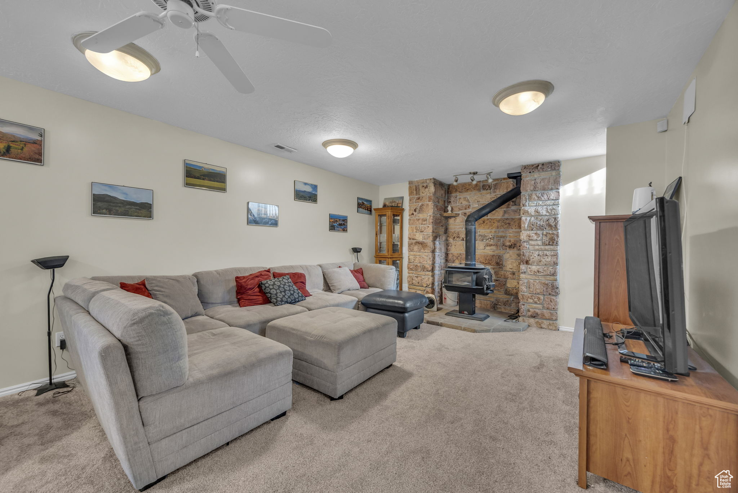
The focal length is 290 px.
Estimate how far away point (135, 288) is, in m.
2.549
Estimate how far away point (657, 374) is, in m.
1.258
